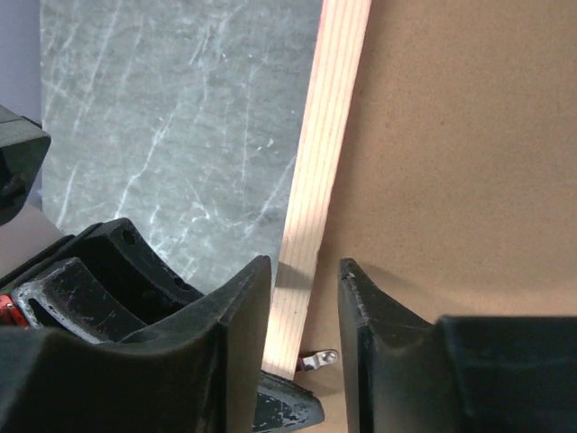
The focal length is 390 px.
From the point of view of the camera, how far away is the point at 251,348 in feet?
0.330

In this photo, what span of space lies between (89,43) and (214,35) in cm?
16.2

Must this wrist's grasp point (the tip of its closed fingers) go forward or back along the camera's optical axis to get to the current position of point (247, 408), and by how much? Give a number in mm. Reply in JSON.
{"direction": "back", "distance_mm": 53}

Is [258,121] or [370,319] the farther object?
[258,121]

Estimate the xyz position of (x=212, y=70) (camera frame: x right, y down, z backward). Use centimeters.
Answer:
(-6.6, -12.7, -34.6)

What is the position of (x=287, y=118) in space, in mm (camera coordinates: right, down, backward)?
(-1, -80, -321)

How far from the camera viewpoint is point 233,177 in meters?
0.364

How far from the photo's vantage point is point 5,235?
160mm

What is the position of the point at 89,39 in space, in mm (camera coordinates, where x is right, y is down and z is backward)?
(-202, -181, -412)

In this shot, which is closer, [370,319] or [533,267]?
[370,319]

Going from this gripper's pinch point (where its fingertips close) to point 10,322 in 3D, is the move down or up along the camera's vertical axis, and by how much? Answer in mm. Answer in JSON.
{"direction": "down", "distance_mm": 19}

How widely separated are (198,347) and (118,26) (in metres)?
0.411

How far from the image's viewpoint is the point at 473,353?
1.21 inches

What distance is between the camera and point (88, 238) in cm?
17.4

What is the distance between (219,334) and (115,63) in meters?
0.402

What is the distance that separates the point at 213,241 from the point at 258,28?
20.0 centimetres

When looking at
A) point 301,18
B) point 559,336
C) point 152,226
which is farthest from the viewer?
point 152,226

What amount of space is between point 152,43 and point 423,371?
0.404m

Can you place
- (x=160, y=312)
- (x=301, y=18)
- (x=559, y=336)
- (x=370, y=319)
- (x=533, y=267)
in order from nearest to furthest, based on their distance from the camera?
(x=559, y=336), (x=370, y=319), (x=533, y=267), (x=160, y=312), (x=301, y=18)

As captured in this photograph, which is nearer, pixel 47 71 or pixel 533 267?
pixel 533 267

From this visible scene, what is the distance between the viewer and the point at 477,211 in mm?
144

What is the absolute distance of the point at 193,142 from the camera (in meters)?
0.378

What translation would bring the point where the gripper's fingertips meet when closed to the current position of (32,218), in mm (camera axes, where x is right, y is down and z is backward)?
(-114, -17, -23)

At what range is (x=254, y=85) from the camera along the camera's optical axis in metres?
0.329

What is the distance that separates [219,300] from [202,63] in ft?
0.990

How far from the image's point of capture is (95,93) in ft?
1.405

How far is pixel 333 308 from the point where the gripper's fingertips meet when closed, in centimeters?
2.5
